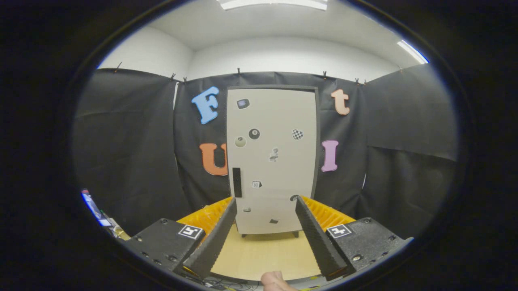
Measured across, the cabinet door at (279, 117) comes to 36.3 cm.
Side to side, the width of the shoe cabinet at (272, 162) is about 36.2 cm.
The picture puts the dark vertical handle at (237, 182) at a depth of 51.2 cm.
